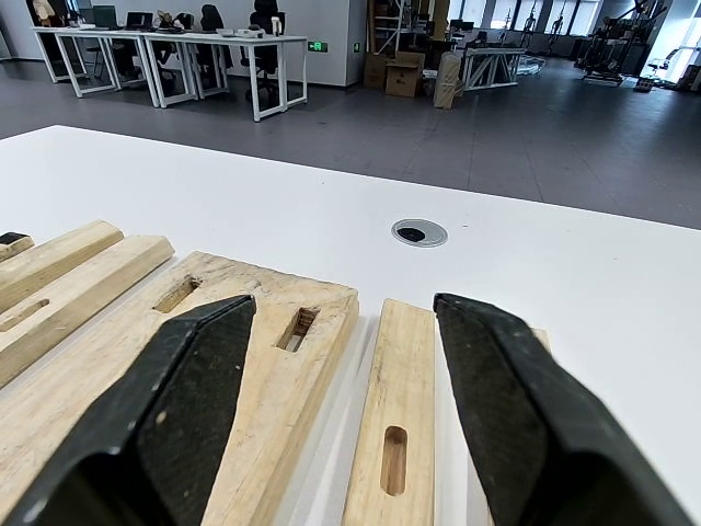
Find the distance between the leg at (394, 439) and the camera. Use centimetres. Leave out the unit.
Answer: 16.4
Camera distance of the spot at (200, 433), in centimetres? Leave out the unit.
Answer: 6.9
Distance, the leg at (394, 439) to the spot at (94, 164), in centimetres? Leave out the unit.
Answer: 53.7
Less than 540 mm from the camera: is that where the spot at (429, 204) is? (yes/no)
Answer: Yes
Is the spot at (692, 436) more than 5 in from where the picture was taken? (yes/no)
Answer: Yes
